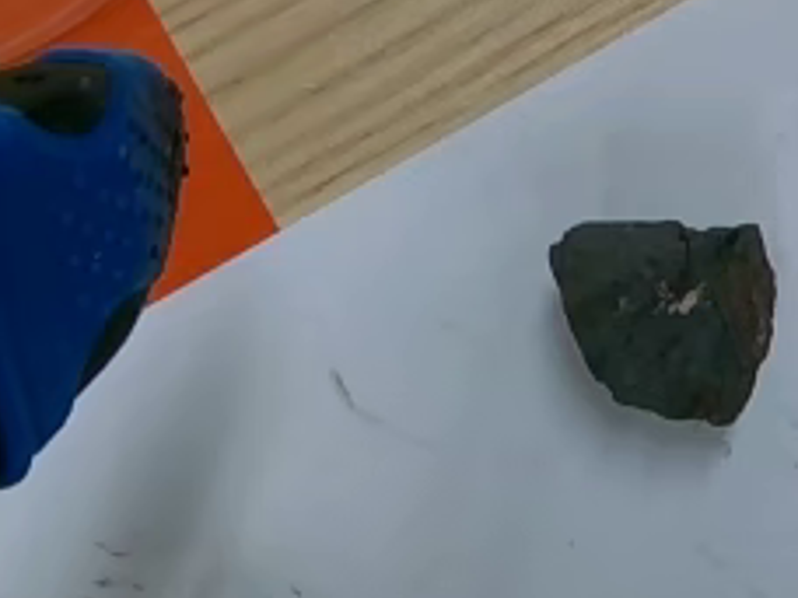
the small dark grey mineral chunk @ x=666, y=302 width across = 0.024 meters
